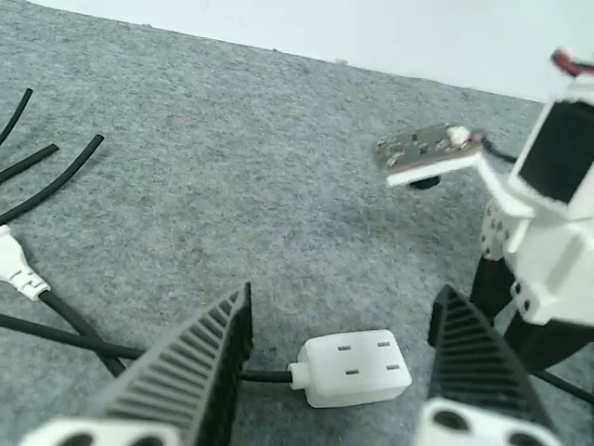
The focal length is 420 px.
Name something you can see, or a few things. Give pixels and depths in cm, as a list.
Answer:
- socket (352, 369): 19.3 cm

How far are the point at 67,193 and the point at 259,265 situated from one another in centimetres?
11.6

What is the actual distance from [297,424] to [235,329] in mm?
108

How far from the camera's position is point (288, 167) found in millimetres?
310

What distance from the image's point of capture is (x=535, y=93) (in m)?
0.515

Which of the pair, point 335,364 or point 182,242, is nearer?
point 335,364

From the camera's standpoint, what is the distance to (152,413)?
3.05 inches

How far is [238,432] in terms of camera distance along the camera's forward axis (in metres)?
0.179

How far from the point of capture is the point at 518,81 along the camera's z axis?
0.499 metres

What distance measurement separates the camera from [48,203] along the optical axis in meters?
0.230

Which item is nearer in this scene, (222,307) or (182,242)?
(222,307)

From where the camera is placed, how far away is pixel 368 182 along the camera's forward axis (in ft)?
1.066

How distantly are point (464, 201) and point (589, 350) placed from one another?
13.5 cm

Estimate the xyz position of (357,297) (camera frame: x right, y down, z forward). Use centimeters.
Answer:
(3.7, 4.4, 24.6)

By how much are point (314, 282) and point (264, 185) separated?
0.082 m

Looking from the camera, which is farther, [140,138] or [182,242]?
[140,138]

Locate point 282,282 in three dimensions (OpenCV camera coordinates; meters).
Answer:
(-0.007, 0.033, 0.239)

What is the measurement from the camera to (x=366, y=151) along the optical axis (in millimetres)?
353
